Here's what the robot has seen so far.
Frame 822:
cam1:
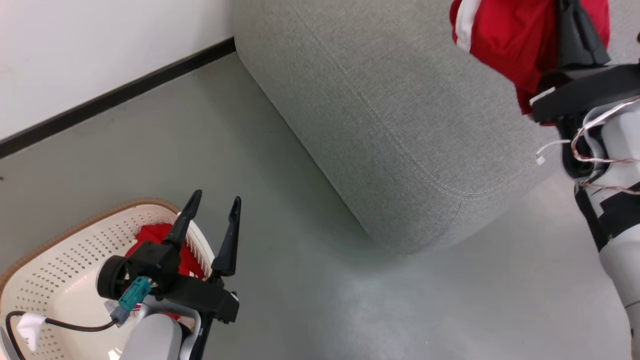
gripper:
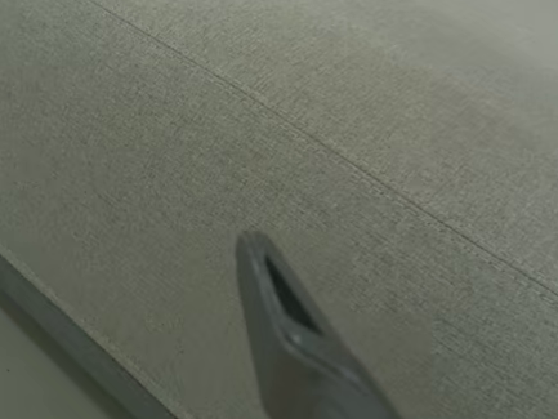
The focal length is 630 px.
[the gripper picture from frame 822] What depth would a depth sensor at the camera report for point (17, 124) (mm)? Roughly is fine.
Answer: 410
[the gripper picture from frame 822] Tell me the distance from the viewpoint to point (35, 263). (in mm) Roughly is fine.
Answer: 440
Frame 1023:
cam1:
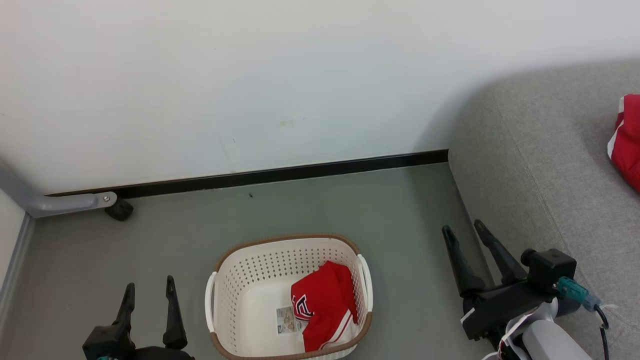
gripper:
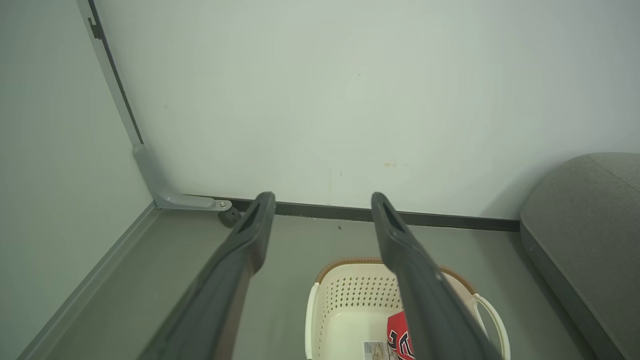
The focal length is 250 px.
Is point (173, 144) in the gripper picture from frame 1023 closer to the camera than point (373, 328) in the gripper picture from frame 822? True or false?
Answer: False.
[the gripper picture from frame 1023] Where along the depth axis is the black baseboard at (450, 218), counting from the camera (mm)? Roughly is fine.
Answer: 717
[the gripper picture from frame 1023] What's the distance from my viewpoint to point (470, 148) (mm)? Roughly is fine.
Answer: 585
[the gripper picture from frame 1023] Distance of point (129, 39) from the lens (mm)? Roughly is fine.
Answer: 467
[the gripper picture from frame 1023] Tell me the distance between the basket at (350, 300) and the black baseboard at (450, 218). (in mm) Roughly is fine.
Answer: 414
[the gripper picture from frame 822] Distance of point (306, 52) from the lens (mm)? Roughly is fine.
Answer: 404
